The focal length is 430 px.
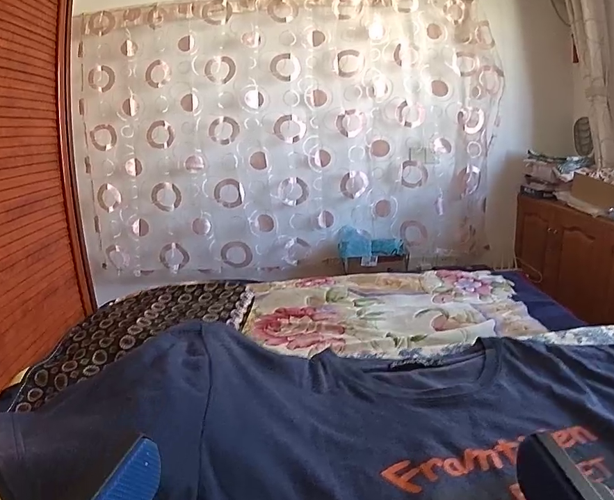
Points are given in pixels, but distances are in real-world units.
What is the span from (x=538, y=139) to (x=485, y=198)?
19.64 inches

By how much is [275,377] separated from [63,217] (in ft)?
3.31

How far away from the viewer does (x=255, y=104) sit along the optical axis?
6.569 ft

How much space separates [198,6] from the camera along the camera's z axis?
73.52 inches

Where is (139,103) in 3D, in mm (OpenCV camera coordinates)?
(-828, -749, 1942)

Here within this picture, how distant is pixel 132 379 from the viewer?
0.27 meters

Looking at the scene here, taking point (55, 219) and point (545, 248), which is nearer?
point (55, 219)

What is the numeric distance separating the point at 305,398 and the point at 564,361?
29.2 cm

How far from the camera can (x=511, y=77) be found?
205.4 centimetres

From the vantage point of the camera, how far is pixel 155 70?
191.4 centimetres

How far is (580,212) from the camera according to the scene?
1.69 meters

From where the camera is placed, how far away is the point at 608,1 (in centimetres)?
160.3

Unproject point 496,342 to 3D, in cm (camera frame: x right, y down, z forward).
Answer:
(21.8, 10.1, 45.3)

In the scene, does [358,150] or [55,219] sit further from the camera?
[358,150]

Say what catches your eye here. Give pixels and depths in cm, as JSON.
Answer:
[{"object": "floral quilt", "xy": [382, 310], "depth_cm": 125.7}, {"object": "navy T-shirt", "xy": [318, 478], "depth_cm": 27.3}, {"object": "dark patterned cloth", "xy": [124, 331], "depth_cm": 36.8}]

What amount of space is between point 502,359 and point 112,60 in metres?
2.18

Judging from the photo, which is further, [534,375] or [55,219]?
[55,219]

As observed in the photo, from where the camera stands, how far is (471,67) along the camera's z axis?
6.621 feet
